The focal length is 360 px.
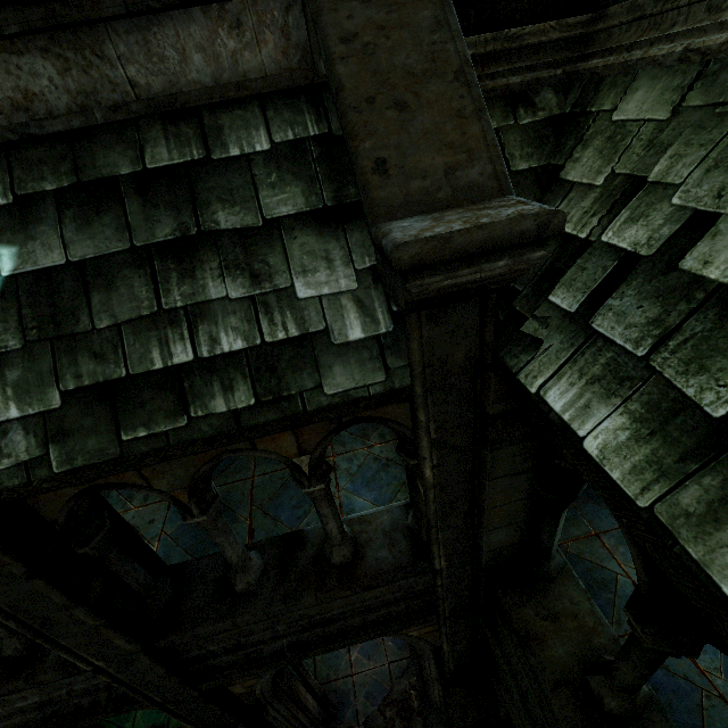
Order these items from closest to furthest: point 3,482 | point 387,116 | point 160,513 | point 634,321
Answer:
point 634,321, point 387,116, point 3,482, point 160,513

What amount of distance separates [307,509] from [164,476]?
3115 millimetres

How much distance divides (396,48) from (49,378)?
2617mm

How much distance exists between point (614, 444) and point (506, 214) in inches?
40.7

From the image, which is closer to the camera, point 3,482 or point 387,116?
point 387,116

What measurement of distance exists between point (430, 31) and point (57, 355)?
2.71 m

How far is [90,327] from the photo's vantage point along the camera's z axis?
219 cm

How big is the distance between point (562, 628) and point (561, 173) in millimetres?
3498

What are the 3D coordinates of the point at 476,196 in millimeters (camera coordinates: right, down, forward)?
(525, -786, 1705)

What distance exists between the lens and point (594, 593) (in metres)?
3.92

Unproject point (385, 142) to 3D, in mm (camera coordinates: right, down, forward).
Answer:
(100, -1048, 1724)

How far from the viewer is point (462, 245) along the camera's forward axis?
4.64ft

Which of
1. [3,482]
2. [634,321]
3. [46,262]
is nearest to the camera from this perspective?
[634,321]

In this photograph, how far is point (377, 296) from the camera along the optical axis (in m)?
2.28

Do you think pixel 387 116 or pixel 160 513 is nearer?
pixel 387 116

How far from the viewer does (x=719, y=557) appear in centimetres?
112

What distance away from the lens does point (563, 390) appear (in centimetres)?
176

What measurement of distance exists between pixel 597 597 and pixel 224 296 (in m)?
4.73

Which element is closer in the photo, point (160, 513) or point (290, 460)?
point (290, 460)

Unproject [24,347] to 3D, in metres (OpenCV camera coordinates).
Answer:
(-2.02, -0.10, 2.16)

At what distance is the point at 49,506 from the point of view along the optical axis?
263 cm

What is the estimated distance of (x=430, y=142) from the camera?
1732 mm

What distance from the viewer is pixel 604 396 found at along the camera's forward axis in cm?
159
